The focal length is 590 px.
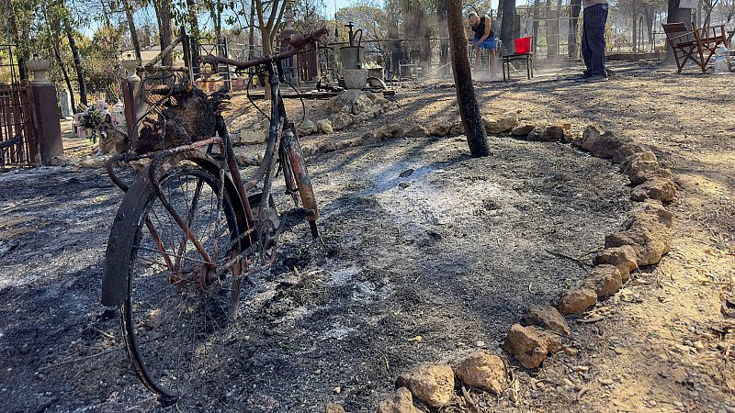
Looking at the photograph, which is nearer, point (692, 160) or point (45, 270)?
point (45, 270)

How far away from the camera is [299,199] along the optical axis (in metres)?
3.89

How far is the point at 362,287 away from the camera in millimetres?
3217

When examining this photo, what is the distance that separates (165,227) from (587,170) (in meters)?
3.43

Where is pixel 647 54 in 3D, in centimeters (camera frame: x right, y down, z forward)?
(1013, -551, 2120)

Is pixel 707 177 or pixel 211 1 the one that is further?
pixel 211 1

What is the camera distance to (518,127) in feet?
20.4

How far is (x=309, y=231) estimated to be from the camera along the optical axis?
4125mm

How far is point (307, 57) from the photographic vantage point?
17.9 meters

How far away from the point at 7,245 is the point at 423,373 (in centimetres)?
365

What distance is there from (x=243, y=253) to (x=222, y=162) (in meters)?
0.45

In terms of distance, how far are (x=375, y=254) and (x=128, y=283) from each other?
1785 mm

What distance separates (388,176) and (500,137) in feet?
5.41

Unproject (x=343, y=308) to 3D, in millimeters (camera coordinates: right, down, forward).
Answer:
(-125, 524, 2996)

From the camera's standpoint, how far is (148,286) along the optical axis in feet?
11.0

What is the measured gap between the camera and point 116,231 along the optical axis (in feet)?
6.88

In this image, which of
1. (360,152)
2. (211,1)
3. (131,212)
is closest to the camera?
(131,212)

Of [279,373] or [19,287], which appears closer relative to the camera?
[279,373]

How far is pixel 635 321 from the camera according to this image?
2588mm

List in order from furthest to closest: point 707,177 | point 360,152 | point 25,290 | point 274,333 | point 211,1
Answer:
point 211,1 > point 360,152 > point 707,177 > point 25,290 > point 274,333

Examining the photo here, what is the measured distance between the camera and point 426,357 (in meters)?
2.49

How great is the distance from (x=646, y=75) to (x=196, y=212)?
38.8 ft

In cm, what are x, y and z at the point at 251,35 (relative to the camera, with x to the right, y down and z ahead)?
(-513, -756, 2583)
